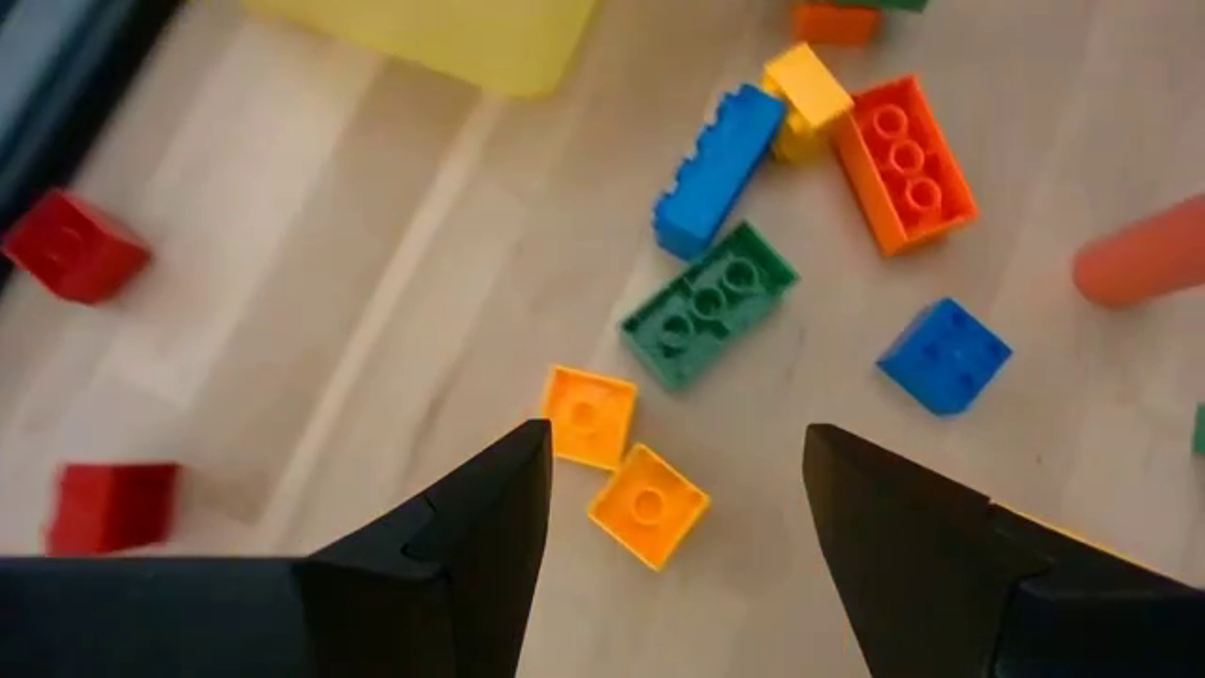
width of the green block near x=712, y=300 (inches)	1.3
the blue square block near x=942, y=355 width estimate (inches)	1.3
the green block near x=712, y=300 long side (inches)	2.6
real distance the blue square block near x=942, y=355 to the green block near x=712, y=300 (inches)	3.4
